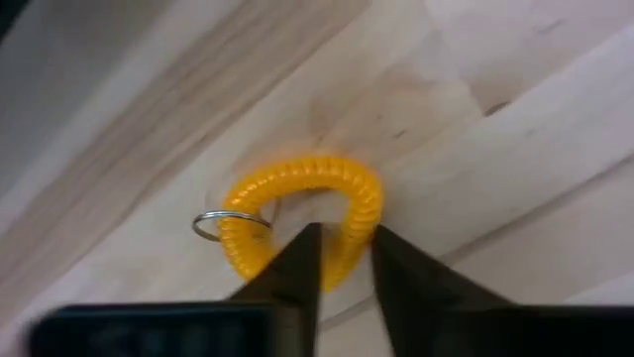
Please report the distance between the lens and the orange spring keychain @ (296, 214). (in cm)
9.9
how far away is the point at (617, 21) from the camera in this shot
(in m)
0.075
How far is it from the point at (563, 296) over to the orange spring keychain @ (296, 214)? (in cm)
10.6
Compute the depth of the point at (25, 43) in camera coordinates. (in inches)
3.1
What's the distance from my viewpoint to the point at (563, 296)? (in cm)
11.9
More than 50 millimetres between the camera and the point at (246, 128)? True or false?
true
